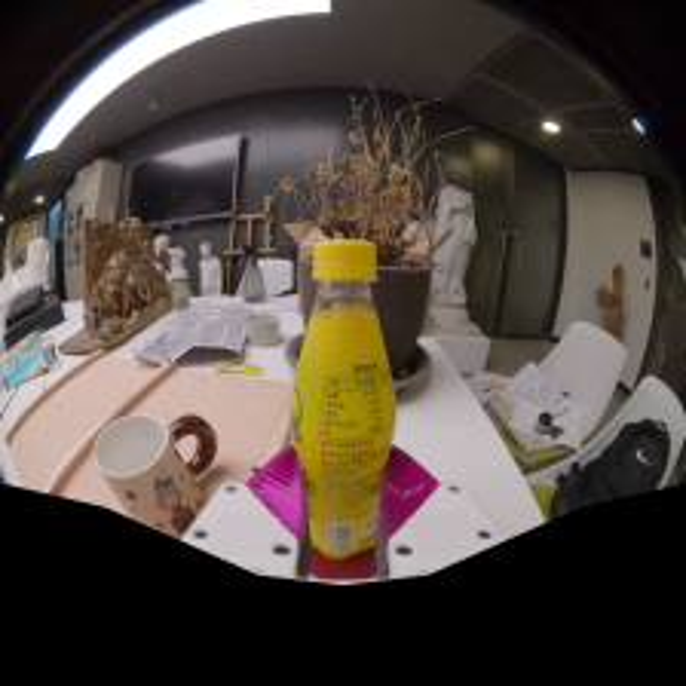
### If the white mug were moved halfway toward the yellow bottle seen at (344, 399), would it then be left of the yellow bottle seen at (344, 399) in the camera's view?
yes

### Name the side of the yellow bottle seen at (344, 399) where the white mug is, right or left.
left

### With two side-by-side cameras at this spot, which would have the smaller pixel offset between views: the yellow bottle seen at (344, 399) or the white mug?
the white mug

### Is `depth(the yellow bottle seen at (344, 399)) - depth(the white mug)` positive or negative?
negative

